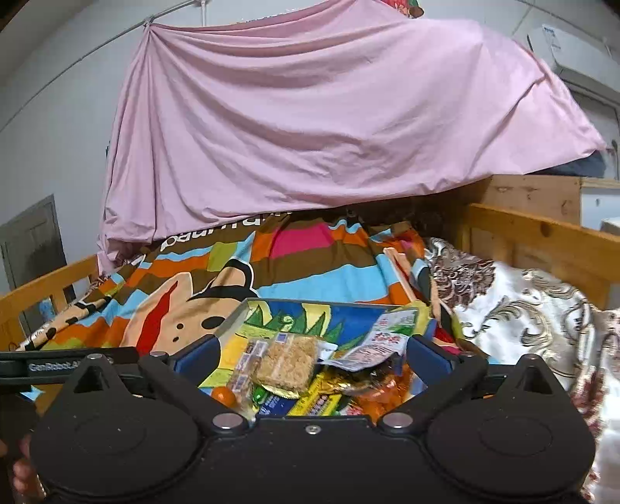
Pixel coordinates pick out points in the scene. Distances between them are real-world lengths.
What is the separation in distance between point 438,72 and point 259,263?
61.9cm

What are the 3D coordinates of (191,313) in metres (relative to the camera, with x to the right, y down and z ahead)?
(-0.245, 0.093, 0.543)

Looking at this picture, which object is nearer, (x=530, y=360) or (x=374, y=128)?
(x=530, y=360)

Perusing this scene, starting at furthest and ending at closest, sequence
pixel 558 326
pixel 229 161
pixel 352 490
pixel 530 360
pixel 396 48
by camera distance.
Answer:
pixel 229 161
pixel 396 48
pixel 558 326
pixel 530 360
pixel 352 490

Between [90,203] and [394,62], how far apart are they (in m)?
1.39

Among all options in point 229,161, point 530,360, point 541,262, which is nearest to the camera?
point 530,360

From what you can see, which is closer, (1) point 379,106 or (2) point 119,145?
(1) point 379,106

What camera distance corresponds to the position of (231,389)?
1.190 feet

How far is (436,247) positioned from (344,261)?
249 mm

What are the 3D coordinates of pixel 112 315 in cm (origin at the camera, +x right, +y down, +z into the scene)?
(-45.2, 10.9, 53.2)

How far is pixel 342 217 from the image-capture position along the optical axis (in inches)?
27.81

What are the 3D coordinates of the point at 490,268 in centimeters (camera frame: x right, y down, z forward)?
(30.1, 0.3, 42.7)

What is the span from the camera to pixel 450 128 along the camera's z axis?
0.56 m

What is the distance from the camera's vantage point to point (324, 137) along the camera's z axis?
2.121 ft

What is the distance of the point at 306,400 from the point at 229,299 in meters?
0.31

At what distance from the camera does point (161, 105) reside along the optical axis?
2.758 feet

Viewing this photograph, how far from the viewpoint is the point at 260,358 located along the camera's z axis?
1.356 feet

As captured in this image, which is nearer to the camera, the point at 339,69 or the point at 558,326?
the point at 558,326

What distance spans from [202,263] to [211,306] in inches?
4.82

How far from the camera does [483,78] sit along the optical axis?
1.628ft

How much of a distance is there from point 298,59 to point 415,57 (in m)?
0.32

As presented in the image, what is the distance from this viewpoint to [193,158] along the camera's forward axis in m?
0.82

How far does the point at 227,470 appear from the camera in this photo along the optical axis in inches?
1.63
